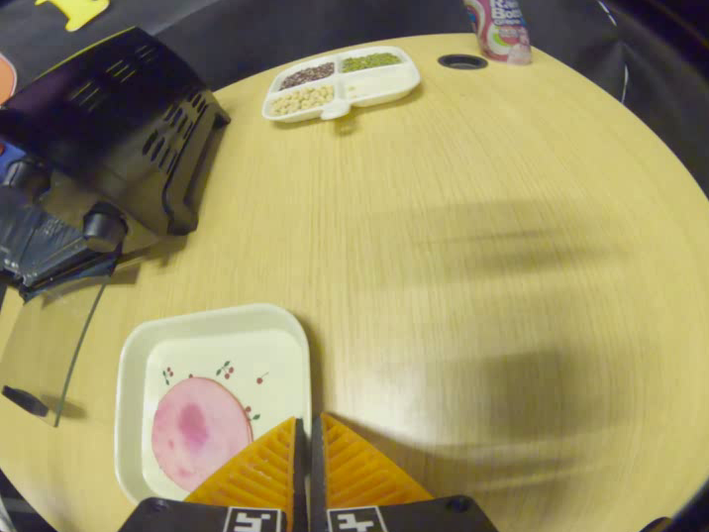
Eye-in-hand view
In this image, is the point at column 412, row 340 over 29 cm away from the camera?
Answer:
no
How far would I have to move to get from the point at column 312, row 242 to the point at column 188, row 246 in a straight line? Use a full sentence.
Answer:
The real-world distance between the point at column 312, row 242 and the point at column 188, row 246 is approximately 11.3 cm.
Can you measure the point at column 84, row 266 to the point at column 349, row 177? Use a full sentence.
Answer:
Measured point to point, the point at column 84, row 266 and the point at column 349, row 177 are 26.4 cm apart.
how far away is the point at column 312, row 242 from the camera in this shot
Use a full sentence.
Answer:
The distance from the camera to the point at column 312, row 242 is 19.5 cm.
